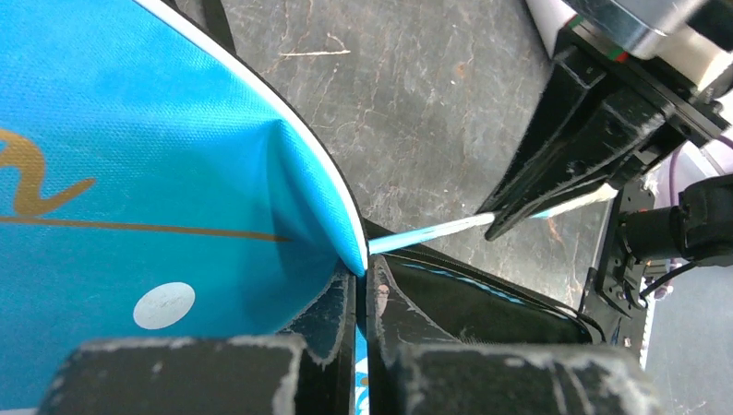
Quick one: depth of the surface at column 511, row 94, in cm? The estimated depth of the surface at column 511, row 94 from the camera is 46.9 centimetres.
I'd like to know the distance between the surface at column 595, row 155 and the surface at column 435, row 88. (in cm) The direct distance between the surface at column 595, row 155 and the surface at column 435, row 88 works out to 24.5 centimetres.
Distance of the surface at column 343, row 58 from the lens, in cm? The photo places the surface at column 343, row 58 at a depth of 36.2 centimetres.
From this vantage point, how far off is the surface at column 468, row 188, in cm? Along the camera's viewing axis, the surface at column 468, row 188 is 40.2 centimetres out.
